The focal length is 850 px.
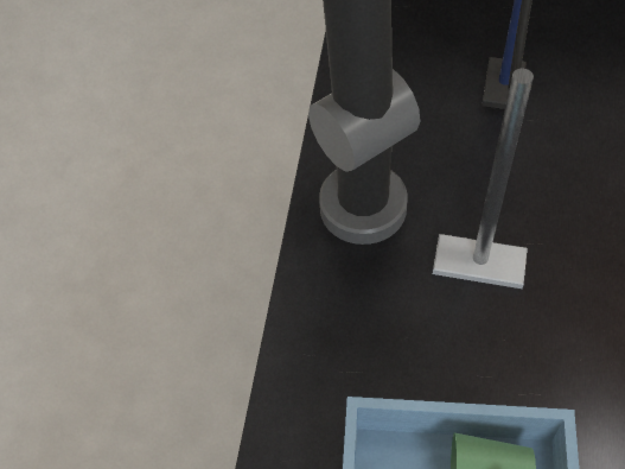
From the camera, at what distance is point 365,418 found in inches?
39.97

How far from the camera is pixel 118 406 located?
183.2 cm

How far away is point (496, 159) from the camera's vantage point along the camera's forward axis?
3.177ft

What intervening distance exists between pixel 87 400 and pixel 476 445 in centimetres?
111.7

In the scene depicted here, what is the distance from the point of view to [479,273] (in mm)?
1144

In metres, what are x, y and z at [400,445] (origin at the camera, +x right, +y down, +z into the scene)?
(0.106, 0.256, 1.034)

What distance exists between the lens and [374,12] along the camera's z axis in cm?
89.1

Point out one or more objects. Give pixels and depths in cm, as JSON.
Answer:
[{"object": "cup", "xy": [490, 468], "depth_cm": 94.1}]

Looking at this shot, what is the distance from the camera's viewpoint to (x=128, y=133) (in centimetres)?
224.3

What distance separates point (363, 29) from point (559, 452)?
529 millimetres

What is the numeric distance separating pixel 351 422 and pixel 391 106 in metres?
0.374

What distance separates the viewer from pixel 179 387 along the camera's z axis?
1849 mm

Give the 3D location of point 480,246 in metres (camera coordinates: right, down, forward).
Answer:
(0.220, 0.015, 1.116)

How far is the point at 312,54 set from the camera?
7.769 ft
